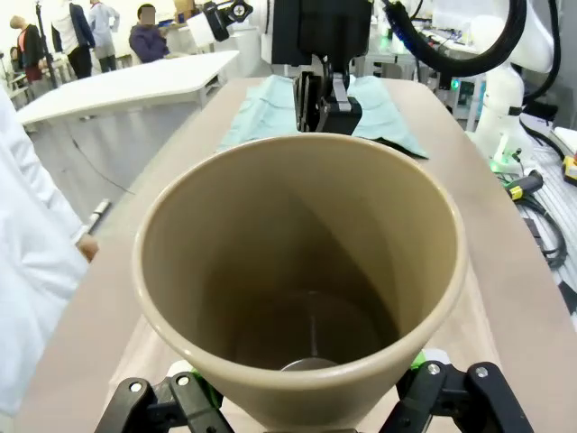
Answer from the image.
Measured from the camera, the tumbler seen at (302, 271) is 6 inches away.
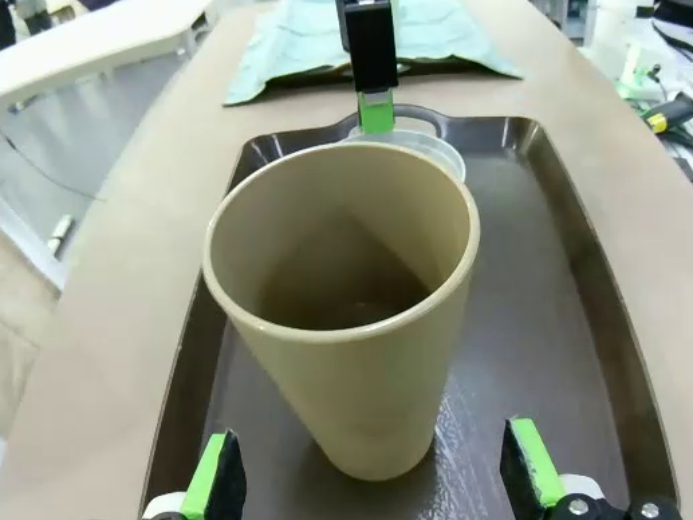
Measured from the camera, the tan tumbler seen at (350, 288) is 9 inches away.
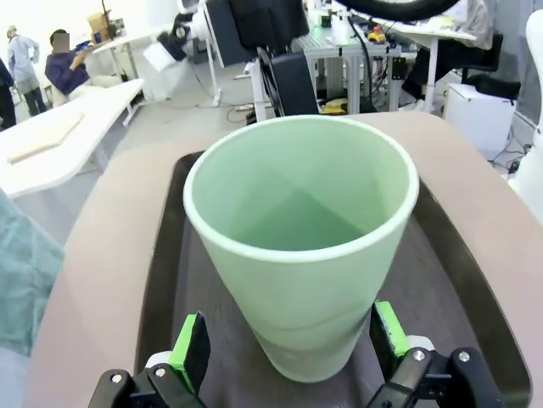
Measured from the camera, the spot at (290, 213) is 6 inches away.
